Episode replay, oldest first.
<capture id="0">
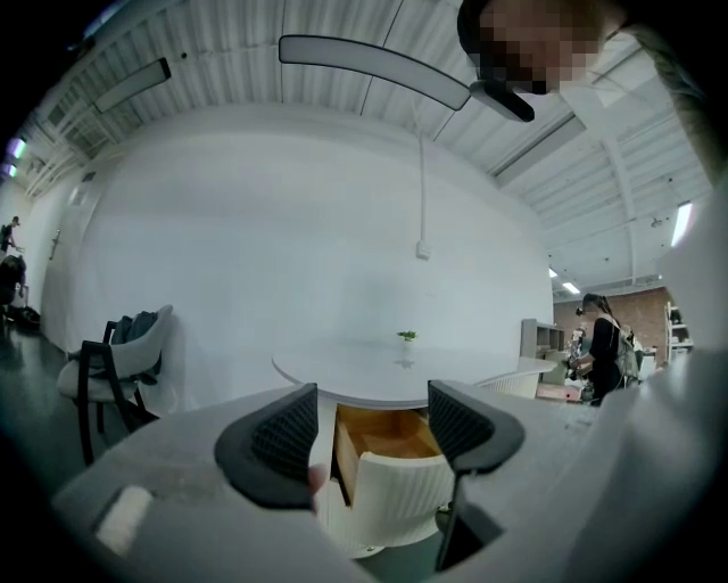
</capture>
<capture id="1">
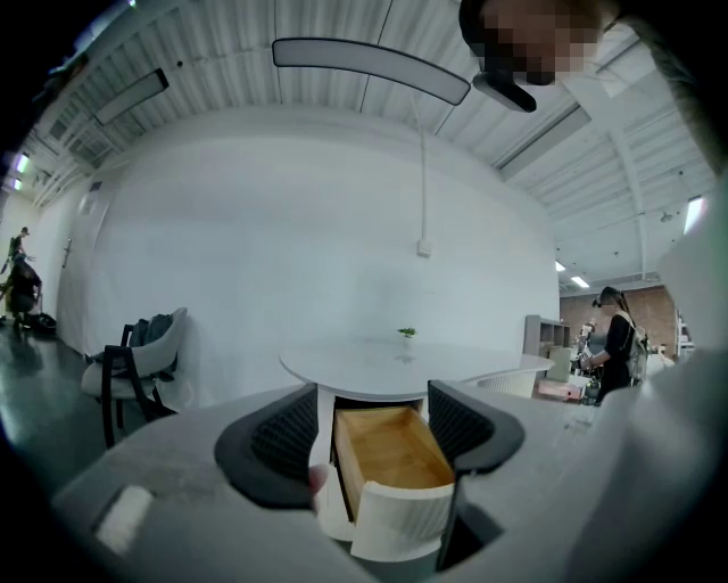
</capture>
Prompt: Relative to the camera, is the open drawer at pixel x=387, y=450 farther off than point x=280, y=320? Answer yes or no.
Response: no

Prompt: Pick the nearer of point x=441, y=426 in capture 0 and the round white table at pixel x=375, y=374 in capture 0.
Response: point x=441, y=426 in capture 0

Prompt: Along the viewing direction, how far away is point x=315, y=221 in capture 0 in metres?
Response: 0.841

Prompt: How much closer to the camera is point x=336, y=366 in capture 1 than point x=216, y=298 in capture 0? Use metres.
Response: 0.268

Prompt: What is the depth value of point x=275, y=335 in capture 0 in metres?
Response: 0.722

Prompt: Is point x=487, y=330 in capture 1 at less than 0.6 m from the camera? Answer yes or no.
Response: no

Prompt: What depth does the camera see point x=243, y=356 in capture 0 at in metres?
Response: 0.667

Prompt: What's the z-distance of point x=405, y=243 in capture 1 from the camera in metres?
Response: 0.981

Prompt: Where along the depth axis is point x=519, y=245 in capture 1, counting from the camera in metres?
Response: 1.252

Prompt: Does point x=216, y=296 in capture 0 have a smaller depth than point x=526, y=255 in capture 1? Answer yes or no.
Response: yes

